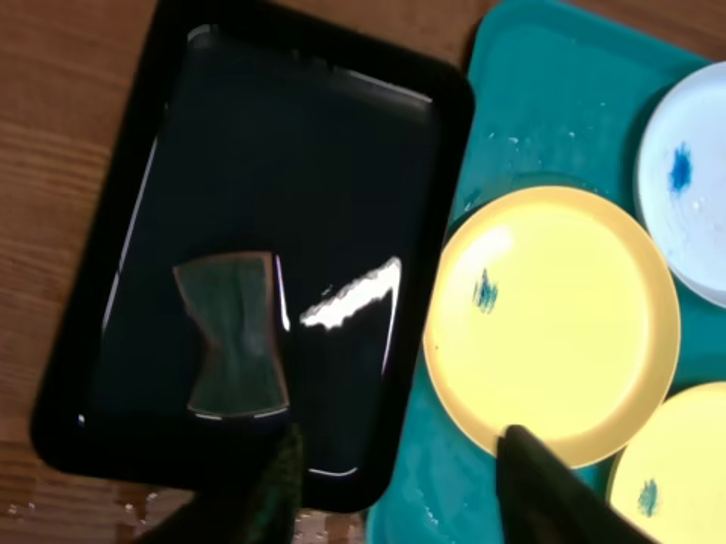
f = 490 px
The depth of the black tray at x=294, y=166 is 12 inches.
From the lens, point x=46, y=472 is about 11 inches away.
Measured from the camera, the grey-green sponge at x=232, y=336 is 11 inches away.
By my estimate, point x=699, y=496 is 13 inches from the camera.
The distance from the camera to point x=18, y=271 is 12 inches.
From the lens, point x=587, y=215 is about 13 inches away.
